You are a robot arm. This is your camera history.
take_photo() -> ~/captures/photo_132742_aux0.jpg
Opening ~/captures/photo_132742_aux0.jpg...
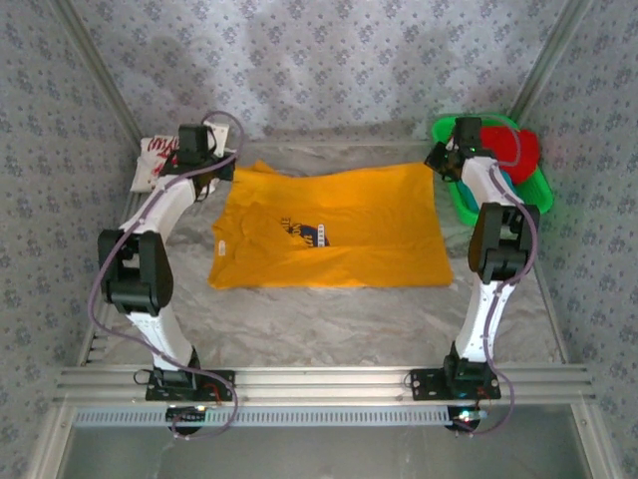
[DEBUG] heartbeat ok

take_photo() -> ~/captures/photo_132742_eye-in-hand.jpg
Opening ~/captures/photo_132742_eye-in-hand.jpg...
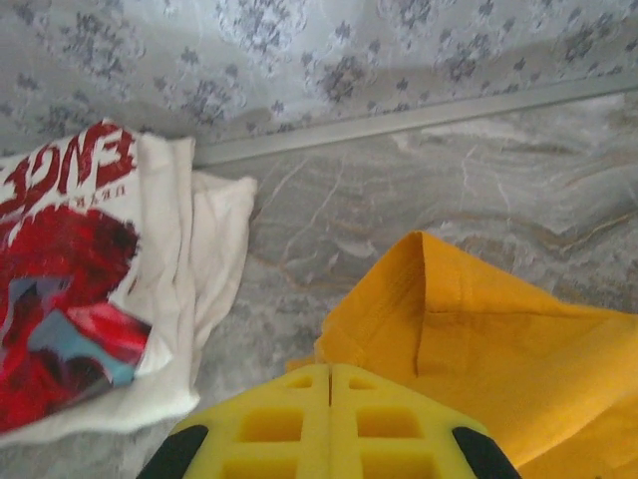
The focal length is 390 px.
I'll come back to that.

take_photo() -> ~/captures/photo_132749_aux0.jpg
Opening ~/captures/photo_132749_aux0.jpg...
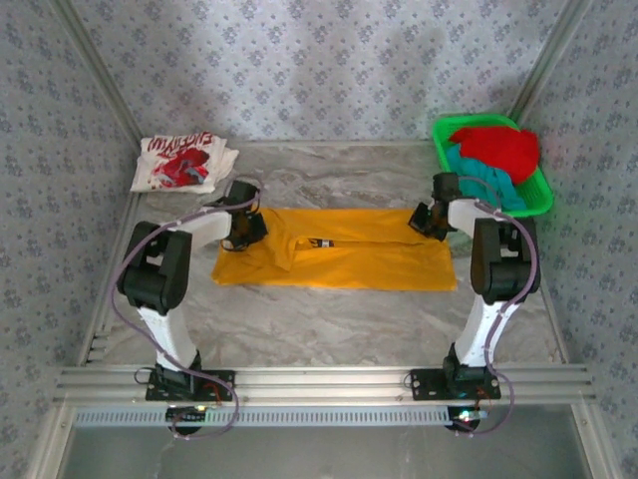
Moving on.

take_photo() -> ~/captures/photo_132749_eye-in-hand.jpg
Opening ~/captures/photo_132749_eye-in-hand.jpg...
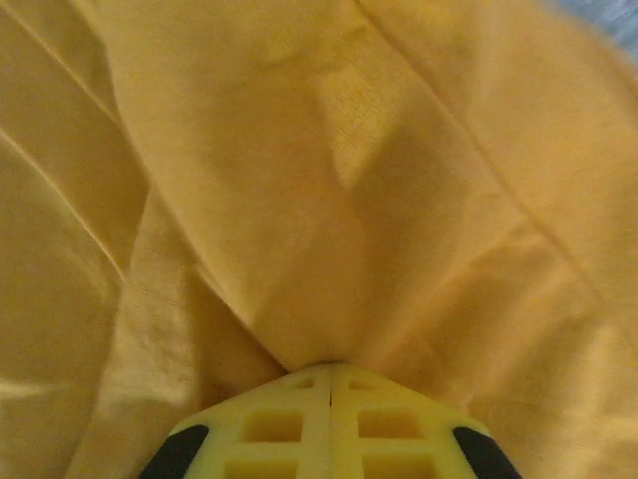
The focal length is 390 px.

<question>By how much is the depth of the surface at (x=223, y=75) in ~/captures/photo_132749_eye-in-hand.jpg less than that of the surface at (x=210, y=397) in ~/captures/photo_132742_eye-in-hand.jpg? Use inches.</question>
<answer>6.9 inches.</answer>
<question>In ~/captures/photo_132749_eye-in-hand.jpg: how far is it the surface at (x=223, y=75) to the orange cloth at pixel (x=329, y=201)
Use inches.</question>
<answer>1.4 inches.</answer>
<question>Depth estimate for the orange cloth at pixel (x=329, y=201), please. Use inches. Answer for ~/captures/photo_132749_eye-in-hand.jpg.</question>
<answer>3.5 inches.</answer>
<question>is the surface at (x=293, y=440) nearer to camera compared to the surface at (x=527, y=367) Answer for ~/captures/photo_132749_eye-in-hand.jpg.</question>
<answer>Yes.</answer>
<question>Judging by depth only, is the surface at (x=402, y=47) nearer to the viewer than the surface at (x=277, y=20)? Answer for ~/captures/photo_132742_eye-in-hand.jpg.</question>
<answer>No.</answer>
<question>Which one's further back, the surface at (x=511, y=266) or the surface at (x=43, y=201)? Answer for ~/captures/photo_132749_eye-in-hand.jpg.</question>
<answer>The surface at (x=511, y=266).</answer>
